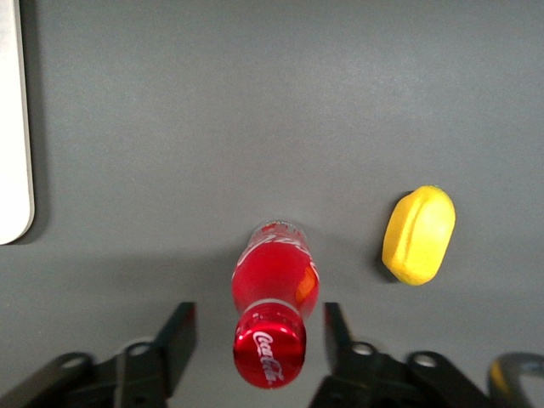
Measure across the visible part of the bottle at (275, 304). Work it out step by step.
Actual size ≈ 4.2 cm
Edges: (235, 304), (314, 304)
Apparent size = 314 - 235 = 79 px
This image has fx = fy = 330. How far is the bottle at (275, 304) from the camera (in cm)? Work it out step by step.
Distance from the camera = focal length × actual size / apparent size = 330 × 4.2 / 79 = 17.5 cm
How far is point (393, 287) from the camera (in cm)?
29.8
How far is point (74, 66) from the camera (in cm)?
28.4
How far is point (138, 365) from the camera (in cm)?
9.5
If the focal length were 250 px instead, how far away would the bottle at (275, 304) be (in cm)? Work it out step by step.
Distance from the camera = focal length × actual size / apparent size = 250 × 4.2 / 79 = 13.3 cm
